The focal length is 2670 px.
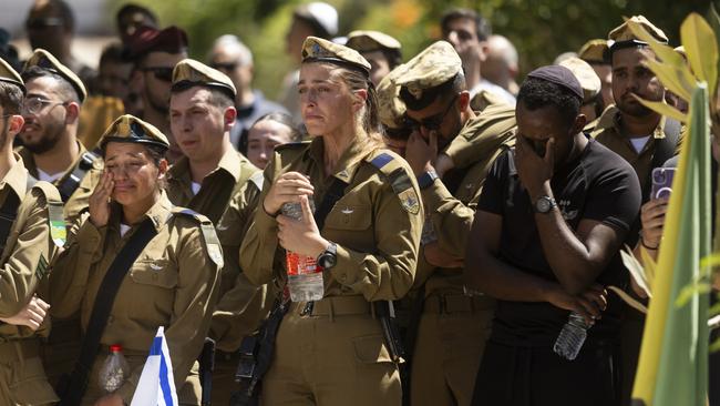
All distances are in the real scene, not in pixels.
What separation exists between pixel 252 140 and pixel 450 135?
3.19 metres

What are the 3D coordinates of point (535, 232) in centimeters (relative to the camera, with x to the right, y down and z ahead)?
(70, 12, 1059)

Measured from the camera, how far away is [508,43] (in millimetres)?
20375

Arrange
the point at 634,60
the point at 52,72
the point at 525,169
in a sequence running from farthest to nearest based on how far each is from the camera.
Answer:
the point at 52,72 → the point at 634,60 → the point at 525,169

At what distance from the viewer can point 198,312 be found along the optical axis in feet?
38.1

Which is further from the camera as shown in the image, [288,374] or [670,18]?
[670,18]

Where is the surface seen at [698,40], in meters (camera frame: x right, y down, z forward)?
(0.81, -0.39, 6.41)

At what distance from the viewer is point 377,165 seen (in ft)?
36.4

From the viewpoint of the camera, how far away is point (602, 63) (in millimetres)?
15586

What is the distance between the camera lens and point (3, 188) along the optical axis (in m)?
11.9

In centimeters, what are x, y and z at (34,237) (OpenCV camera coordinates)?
(-142, 15, 1165)

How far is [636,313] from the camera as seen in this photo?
11516 millimetres

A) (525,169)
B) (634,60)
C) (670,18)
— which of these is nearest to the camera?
(525,169)

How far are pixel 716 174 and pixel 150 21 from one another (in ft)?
42.7

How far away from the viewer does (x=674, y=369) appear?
625 centimetres

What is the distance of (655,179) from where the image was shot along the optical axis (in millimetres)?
9539

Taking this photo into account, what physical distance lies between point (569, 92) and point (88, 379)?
2.61m

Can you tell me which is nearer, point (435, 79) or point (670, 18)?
point (435, 79)

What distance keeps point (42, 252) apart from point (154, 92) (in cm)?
560

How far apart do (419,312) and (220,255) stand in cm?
107

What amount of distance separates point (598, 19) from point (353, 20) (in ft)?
69.7

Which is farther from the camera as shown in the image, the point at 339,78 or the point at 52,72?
the point at 52,72

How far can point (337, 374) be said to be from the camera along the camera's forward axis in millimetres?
10789
